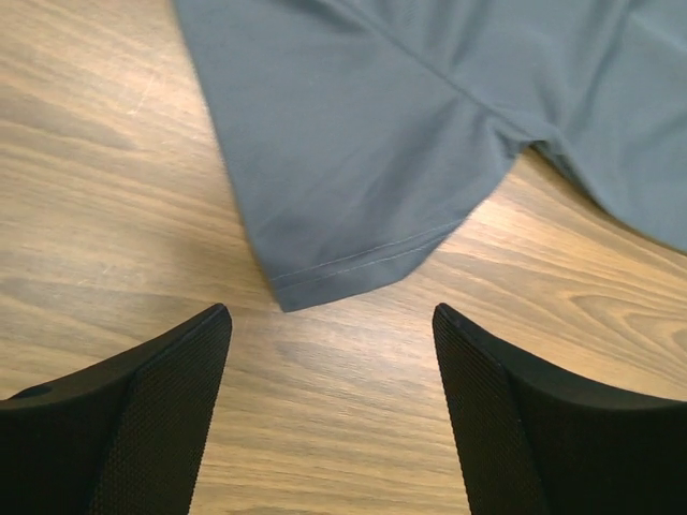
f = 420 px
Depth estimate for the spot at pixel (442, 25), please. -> 20 centimetres
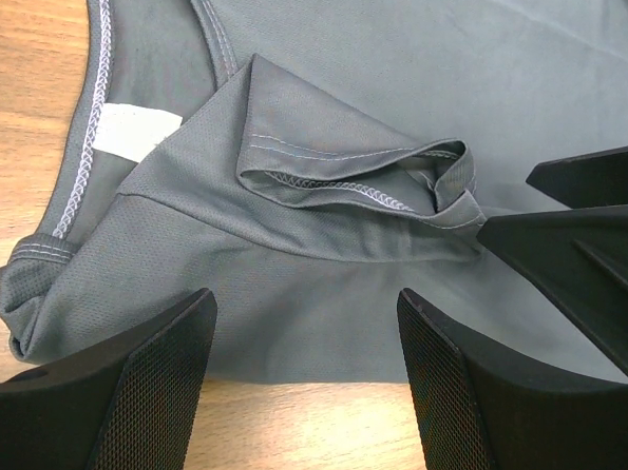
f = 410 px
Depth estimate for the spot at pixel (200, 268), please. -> 17 centimetres
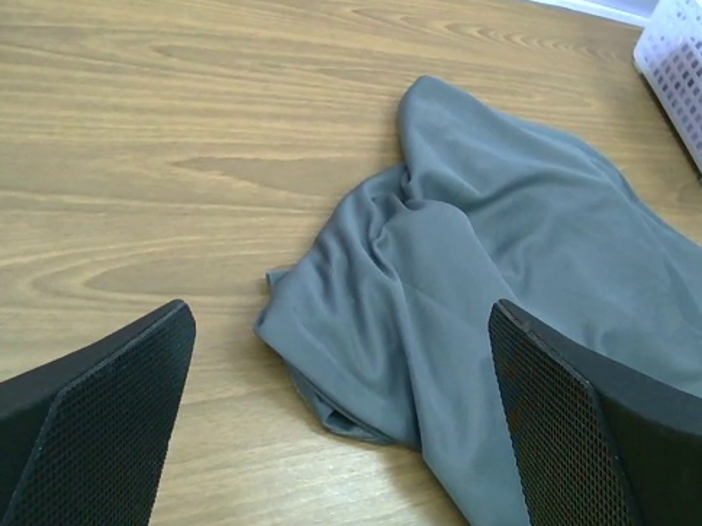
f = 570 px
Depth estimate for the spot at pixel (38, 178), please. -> 30 centimetres
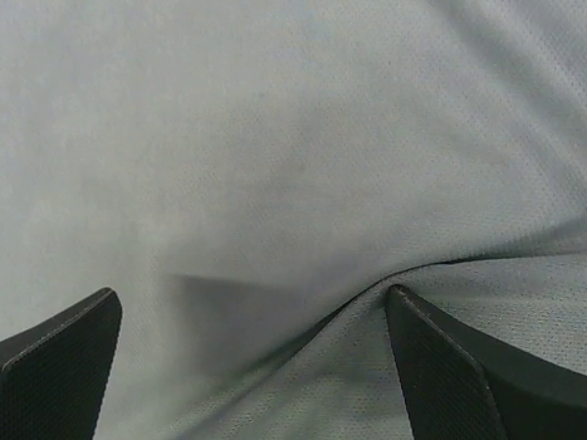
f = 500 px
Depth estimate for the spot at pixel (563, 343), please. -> 14 centimetres
